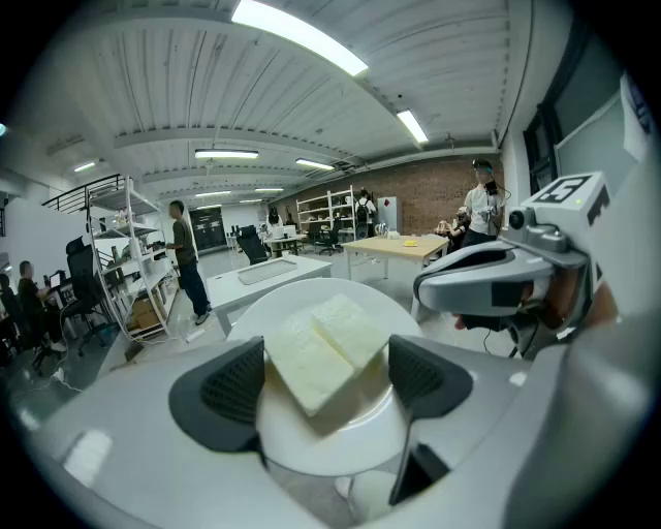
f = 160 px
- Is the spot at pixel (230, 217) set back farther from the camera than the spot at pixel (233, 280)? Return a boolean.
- true
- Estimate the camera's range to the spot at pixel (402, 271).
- about 2.34 m
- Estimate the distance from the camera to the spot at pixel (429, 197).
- about 2.90 m
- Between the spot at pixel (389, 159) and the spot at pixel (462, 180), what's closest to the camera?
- the spot at pixel (462, 180)
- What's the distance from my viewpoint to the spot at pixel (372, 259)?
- about 3.09 m
